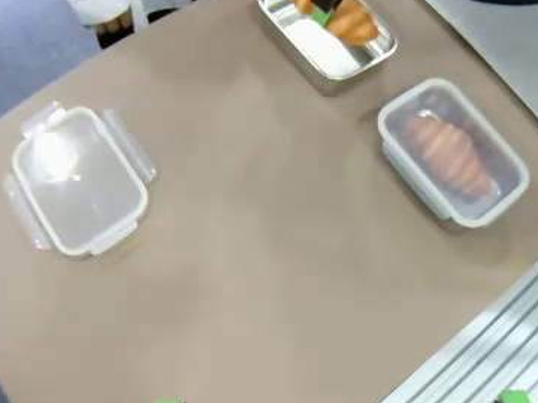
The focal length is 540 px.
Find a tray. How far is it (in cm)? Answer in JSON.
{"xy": [310, 48], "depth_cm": 72.8}
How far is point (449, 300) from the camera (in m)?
0.66
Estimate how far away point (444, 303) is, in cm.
66.0
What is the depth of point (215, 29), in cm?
71.3
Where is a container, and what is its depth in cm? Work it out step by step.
Location: (390, 118)
Edges: (397, 96), (501, 213)
Span in pixels = √((501 - 397)² + (213 - 96)²) = 157 px
Real span ≈ 19.7 cm
Depth = focal length · real span / span in pixels = 540 · 19.7 / 157 = 67.8 cm
